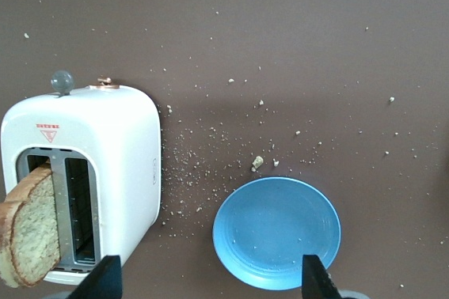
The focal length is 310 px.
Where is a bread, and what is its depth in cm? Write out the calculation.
Pixel: (22, 225)
Endpoints: (18, 184), (28, 286)
Size in the image = √((28 − 18)² + (286 − 184)²) = 102 px
Actual size ≈ 10.1 cm
Distance from the camera = focal length × actual size / size in the image = 310 × 10.1 / 102 = 30.7 cm
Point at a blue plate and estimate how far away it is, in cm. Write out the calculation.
Pixel: (275, 221)
Endpoints: (225, 266), (326, 197)
Size in the image = √((326 − 225)² + (266 − 197)²) = 122 px
Actual size ≈ 19.7 cm
Distance from the camera = focal length × actual size / size in the image = 310 × 19.7 / 122 = 50.1 cm
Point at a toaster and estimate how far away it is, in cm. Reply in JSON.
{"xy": [97, 132], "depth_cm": 30.9}
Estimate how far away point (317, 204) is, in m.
0.468
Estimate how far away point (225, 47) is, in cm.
43.3
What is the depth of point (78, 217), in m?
0.351
